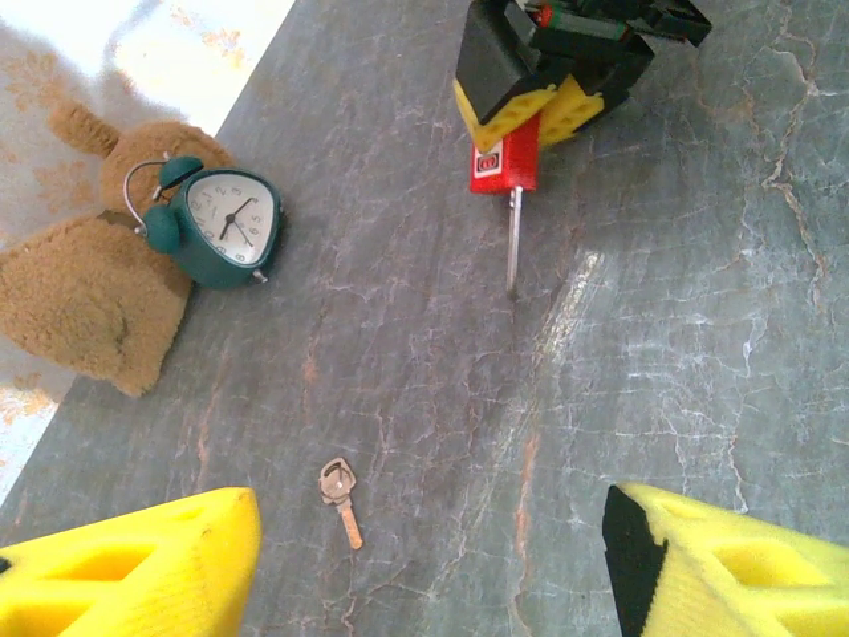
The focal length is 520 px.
Query: gripper left or right of the red padlock seen at [504, 158]?
Result: left
Query: Which way across the photo must the key seen at [338, 485] be dragged so that it reaches the red padlock seen at [504, 158]? Answer right or left.
Result: right
Query: To be placed on the red padlock seen at [504, 158], does the key seen at [338, 485] have to go down or up in the frame?
Result: up
Query: Would 10 cm of travel straight ahead put the fingertips short of the red padlock seen at [504, 158]? Return a boolean.
Result: true
